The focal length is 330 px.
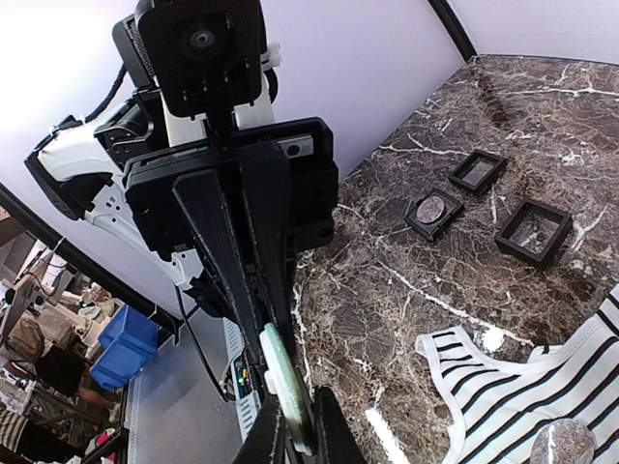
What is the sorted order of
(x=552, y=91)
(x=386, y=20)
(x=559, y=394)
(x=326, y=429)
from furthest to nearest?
(x=386, y=20)
(x=552, y=91)
(x=559, y=394)
(x=326, y=429)

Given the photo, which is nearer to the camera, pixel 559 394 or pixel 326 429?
pixel 326 429

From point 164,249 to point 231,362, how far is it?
441 mm

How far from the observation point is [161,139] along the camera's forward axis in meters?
0.228

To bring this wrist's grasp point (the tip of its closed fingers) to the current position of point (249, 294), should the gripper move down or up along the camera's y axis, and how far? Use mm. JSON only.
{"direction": "up", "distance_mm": 31}

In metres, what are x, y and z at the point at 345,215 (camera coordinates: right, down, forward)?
(0.082, -0.032, 0.598)

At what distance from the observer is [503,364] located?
0.701ft

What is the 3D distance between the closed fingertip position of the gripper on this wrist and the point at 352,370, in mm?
310

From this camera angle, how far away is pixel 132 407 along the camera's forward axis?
676 mm

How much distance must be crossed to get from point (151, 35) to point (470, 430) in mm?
317

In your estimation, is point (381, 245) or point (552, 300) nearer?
point (552, 300)

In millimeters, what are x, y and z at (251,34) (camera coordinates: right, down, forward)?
(-15, -61, 89)

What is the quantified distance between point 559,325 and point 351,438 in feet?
0.949

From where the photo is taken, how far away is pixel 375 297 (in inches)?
16.82

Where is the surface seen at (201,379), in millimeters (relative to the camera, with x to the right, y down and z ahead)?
(-186, 275, 562)

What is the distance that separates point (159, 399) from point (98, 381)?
0.287 metres

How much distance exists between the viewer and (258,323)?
105 millimetres

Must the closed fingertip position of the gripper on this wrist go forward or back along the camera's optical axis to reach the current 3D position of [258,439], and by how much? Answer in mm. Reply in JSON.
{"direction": "back", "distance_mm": 29}

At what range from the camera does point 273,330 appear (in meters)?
0.099

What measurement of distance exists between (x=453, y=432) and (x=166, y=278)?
2.193 feet

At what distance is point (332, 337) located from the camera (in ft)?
1.416

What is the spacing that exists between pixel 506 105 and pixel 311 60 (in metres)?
0.386

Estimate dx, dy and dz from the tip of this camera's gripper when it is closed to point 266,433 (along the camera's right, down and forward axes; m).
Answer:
(-0.008, -0.006, -0.027)

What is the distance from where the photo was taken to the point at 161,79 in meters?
0.092

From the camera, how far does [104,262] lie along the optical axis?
2.178 feet

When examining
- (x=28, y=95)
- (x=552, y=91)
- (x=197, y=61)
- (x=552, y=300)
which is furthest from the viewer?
(x=28, y=95)

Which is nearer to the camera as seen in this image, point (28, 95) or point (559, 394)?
point (559, 394)
